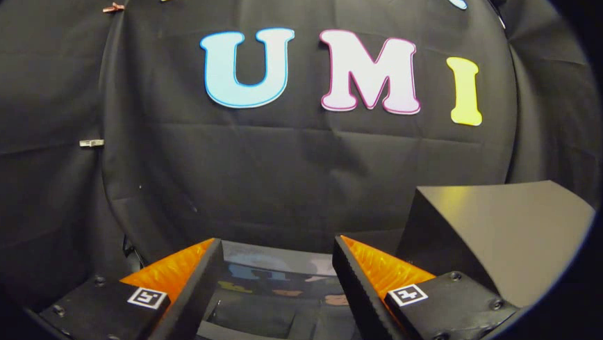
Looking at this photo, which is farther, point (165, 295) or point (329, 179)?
point (329, 179)

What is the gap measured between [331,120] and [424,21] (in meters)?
0.638

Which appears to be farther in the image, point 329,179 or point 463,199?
point 329,179

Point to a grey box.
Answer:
(495, 234)

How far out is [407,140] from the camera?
2.366 ft

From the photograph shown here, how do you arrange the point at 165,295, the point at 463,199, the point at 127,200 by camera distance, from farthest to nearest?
the point at 127,200, the point at 463,199, the point at 165,295

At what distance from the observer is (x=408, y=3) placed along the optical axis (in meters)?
0.586

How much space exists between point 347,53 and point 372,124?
28.4 cm

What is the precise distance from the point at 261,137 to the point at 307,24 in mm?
478

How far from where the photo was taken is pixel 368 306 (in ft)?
0.267

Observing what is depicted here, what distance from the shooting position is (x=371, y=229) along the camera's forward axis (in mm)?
786

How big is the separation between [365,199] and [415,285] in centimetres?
70.3

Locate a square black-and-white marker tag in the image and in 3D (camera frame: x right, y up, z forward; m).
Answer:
[146, 297], at (-0.060, -0.062, 0.061)

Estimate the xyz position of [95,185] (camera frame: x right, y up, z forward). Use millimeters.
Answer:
(-852, -98, 660)

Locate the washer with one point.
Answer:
(273,325)

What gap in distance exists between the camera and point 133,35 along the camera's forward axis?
1.941ft

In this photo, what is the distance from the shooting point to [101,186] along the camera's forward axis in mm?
696

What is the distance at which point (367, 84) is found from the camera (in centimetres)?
67.6

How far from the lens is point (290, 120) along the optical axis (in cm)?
70.0

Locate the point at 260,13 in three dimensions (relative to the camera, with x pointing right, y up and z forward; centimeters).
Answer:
(-12.8, 62.6, 60.7)
